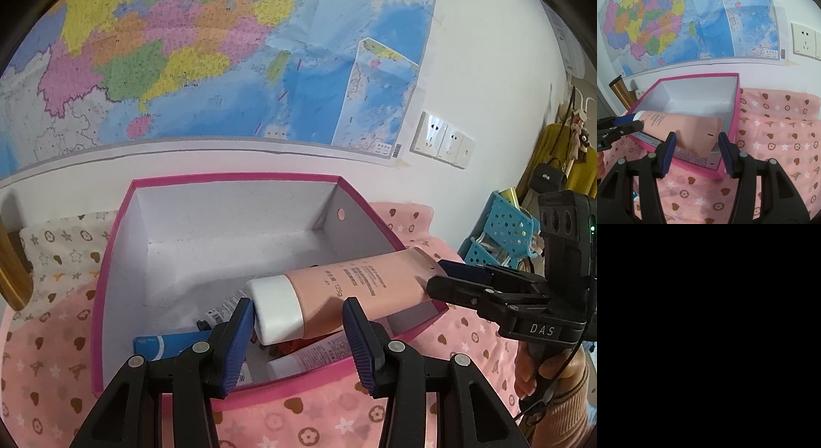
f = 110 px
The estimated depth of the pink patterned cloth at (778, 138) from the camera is 22.3 centimeters.
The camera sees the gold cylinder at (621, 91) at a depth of 38.1 centimeters.
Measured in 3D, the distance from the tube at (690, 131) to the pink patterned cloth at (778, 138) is 22.9 centimeters.
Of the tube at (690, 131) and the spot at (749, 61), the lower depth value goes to the tube at (690, 131).
